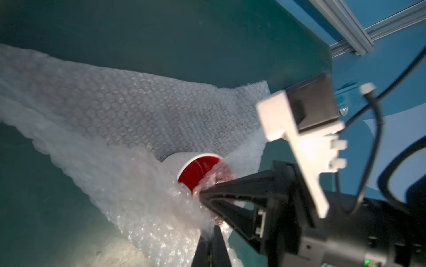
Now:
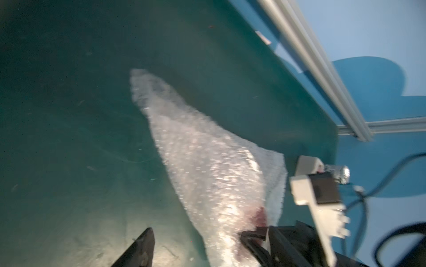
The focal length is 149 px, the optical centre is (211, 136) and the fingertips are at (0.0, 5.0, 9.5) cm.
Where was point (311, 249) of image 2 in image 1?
[292, 196]
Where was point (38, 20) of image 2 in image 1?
out of view
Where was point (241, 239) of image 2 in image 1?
[204, 204]
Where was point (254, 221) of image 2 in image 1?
[220, 176]
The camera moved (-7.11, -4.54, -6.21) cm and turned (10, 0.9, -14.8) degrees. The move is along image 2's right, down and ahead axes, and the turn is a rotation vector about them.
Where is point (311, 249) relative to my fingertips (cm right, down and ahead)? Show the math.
In image 1: (292, 196)
Lens distortion: small
Without the rotation = (292, 196) rotated by (-10, -0.9, 14.8) degrees = (274, 249)
Parallax in x = 274 − 311 = -37 px
Pixels from centre = 274 − 211 = 63 px
Depth = (focal length × move right − pixels from centre × move ahead) / parallax = (149 × (-7.11) − 63 × (-6.21)) / (-37) = (-1059.39 − (-391.23)) / (-37) = -668.16 / (-37) = 18.1 cm
Right of the camera ≈ 12.2 cm
Down from the camera ≈ 12.8 cm
Offset = (right, down, depth) − fingertips = (12.2, 12.8, 18.1) − (0.0, 5.0, 9.5) = (12.2, 7.8, 8.6) cm
Between the fingers? no
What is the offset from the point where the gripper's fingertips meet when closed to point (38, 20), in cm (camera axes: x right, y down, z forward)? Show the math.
In image 1: out of view, so can't triangulate
Depth by eye ≈ 15.6 cm
Right of the camera ≈ -18.2 cm
Down from the camera ≈ -11.4 cm
Offset = (right, down, depth) − fingertips = (-18.2, -11.4, 15.6) − (0.0, 5.0, 9.5) = (-18.2, -16.4, 6.1) cm
Between the fingers? no
